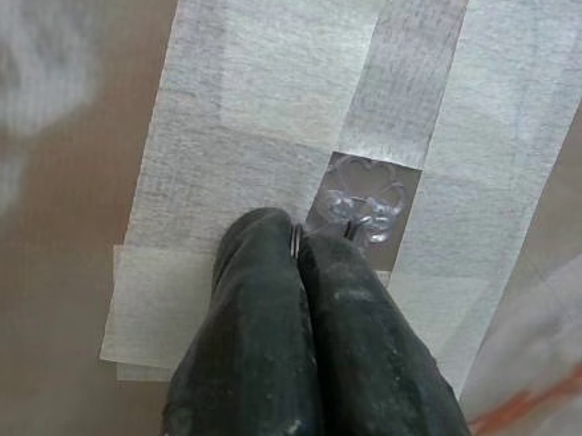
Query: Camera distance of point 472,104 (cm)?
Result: 11 cm.
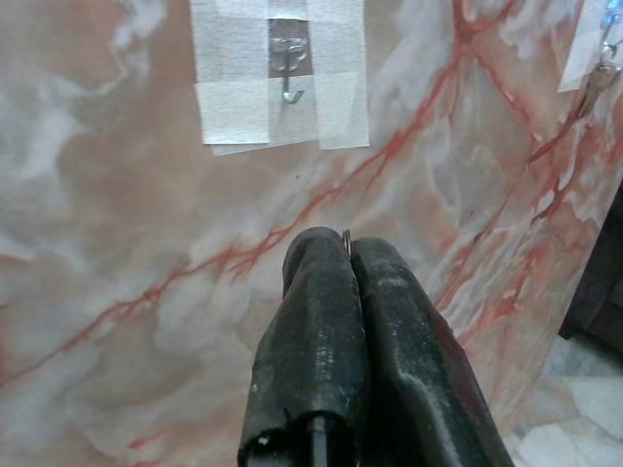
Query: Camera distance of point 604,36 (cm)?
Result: 34 cm.
